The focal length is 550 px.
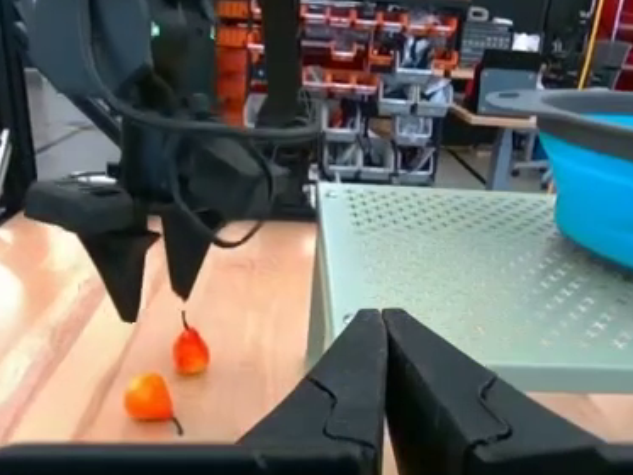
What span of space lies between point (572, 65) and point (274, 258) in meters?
3.422

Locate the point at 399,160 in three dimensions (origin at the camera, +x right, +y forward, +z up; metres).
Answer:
(0.384, 2.517, 0.355)

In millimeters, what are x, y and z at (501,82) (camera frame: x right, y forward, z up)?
(790, 2316, 661)

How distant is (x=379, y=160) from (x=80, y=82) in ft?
7.581

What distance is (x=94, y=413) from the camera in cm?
38.8

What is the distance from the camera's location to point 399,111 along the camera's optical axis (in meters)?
2.351

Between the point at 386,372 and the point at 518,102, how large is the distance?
25.7 centimetres

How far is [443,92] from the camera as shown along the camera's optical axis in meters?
2.328

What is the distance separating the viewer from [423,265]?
284mm

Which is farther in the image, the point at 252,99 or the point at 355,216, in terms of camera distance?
the point at 252,99

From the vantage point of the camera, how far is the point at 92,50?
272 mm

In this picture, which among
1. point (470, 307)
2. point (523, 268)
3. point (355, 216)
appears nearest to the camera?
point (470, 307)

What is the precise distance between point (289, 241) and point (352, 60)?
1828 millimetres

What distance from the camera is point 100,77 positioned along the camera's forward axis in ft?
0.905

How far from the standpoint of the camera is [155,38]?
0.281 m

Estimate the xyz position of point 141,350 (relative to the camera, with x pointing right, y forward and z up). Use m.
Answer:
(-0.147, 0.461, -0.095)

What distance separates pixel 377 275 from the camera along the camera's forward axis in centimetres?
27.0

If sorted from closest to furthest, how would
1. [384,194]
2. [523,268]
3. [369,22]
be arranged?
[523,268] < [384,194] < [369,22]

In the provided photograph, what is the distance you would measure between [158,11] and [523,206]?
27.1 cm

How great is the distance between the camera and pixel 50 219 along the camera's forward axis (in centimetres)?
30.9

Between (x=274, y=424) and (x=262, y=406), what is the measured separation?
1.185 ft

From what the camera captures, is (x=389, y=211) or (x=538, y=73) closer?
(x=389, y=211)

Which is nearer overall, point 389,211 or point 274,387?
point 389,211
